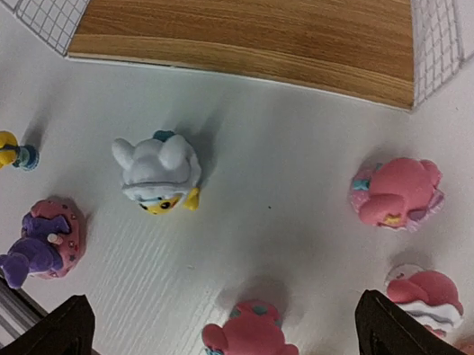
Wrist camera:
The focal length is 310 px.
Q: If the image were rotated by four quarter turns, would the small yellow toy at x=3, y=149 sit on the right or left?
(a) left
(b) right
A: a
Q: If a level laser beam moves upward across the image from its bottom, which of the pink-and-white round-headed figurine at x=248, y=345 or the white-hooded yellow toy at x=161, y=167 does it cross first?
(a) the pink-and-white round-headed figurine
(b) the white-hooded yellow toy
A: a
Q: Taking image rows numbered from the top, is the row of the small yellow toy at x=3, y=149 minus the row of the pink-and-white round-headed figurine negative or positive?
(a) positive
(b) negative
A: b
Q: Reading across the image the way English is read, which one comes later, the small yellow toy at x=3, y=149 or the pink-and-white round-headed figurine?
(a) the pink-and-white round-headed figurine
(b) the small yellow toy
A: a
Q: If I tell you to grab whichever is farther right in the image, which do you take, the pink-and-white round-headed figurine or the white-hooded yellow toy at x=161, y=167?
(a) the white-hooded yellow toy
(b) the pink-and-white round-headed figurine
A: b
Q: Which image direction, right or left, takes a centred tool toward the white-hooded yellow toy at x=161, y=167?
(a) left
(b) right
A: a
